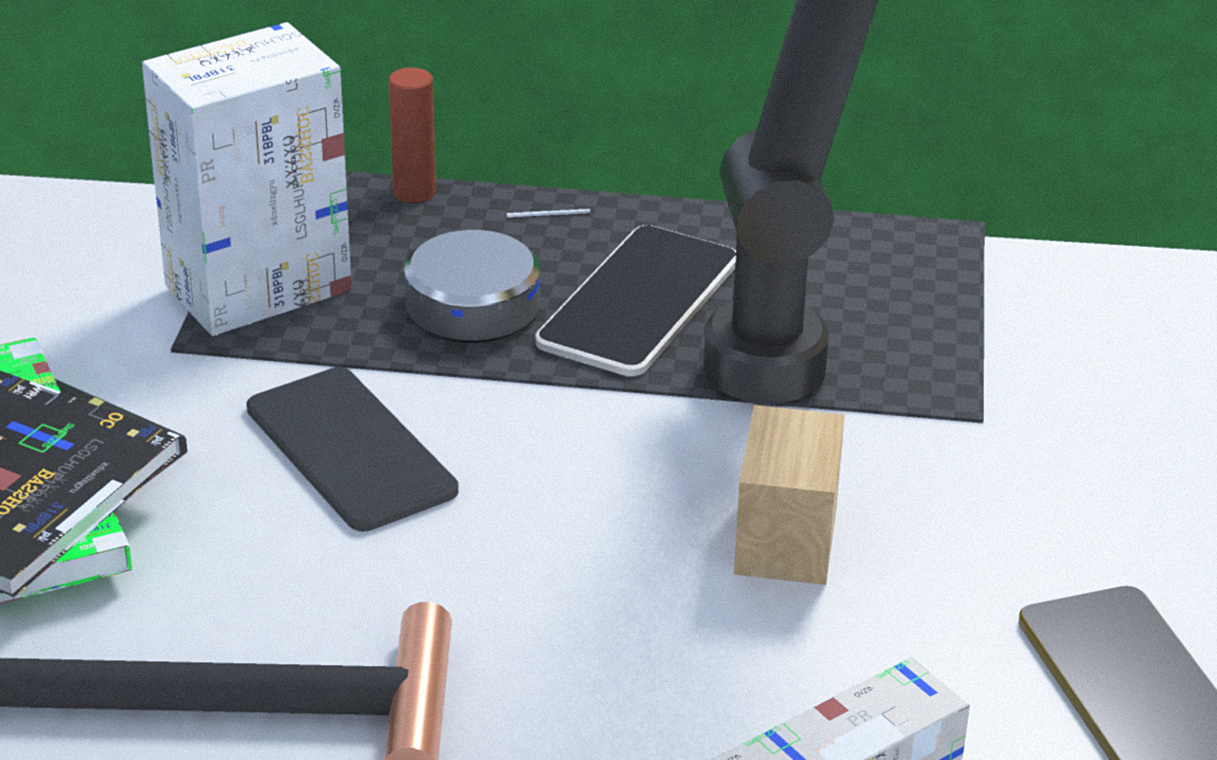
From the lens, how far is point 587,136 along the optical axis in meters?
2.052

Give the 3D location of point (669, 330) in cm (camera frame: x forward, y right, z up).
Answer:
(154.5, 3.8, 3.1)

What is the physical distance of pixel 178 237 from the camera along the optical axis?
154.1cm

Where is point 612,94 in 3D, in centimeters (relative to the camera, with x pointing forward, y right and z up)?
(202.7, 0.3, 23.3)

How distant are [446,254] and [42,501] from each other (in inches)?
13.11

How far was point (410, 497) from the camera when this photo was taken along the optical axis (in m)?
1.408

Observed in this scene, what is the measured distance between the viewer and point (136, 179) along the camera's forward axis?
2.117m

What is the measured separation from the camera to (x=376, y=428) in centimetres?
146.0

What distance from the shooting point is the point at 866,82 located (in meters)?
1.999

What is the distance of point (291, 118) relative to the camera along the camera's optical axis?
1.495m

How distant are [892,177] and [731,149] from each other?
0.611 m

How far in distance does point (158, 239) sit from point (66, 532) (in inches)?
14.31

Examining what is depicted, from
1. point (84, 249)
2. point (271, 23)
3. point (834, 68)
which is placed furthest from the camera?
point (271, 23)

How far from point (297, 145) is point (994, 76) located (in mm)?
698

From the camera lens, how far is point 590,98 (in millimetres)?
2031

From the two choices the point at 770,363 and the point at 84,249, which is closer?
the point at 770,363

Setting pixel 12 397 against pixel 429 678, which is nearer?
pixel 429 678
